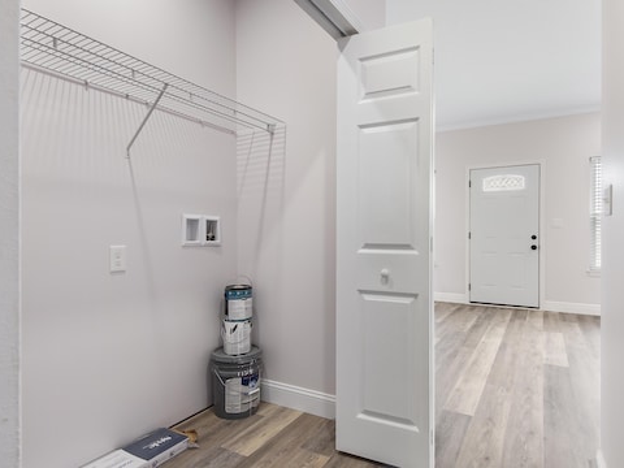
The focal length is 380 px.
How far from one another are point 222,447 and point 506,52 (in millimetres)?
3768

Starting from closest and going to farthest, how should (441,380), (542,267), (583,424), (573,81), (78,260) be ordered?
(78,260)
(583,424)
(441,380)
(573,81)
(542,267)

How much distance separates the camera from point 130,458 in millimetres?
1762

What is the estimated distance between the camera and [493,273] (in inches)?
216

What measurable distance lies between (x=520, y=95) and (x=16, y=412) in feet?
17.0

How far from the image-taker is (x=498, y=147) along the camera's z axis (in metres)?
5.41

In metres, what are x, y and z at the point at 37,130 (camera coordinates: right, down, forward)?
(-1.11, -0.42, 1.57)

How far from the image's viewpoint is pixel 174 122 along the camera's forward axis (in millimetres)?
2132

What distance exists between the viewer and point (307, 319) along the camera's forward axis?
2.33 m

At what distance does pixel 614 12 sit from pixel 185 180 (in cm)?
212

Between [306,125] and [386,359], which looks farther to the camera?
[306,125]

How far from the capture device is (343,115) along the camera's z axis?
1905mm

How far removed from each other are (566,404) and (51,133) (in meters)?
3.23

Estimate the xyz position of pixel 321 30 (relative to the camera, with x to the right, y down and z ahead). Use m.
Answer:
(0.06, -1.23, 2.30)

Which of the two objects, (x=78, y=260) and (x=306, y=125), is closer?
(x=78, y=260)

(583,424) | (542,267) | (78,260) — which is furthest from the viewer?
(542,267)

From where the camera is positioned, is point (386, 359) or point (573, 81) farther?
point (573, 81)

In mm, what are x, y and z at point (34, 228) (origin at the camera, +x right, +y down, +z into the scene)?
(-1108, -23, 1552)

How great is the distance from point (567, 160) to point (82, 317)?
5605mm

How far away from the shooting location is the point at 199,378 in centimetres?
230

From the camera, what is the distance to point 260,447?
1954mm

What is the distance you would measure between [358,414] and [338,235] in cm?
88

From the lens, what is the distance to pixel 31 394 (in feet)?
5.08
